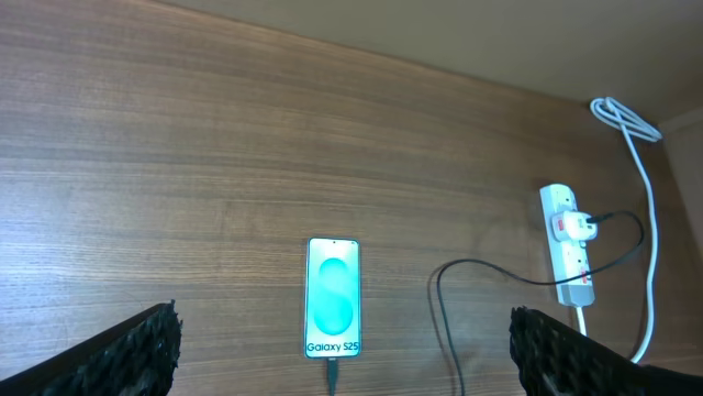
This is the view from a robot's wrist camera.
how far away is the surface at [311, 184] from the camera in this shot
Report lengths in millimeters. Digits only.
496

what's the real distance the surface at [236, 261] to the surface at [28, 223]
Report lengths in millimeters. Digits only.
216

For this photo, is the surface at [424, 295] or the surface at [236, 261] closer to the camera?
surface at [236, 261]

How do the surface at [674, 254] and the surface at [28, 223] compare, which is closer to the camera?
surface at [28, 223]

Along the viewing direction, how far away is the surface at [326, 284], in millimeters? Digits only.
454

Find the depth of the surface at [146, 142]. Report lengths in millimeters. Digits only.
438

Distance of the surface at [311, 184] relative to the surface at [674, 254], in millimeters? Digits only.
766

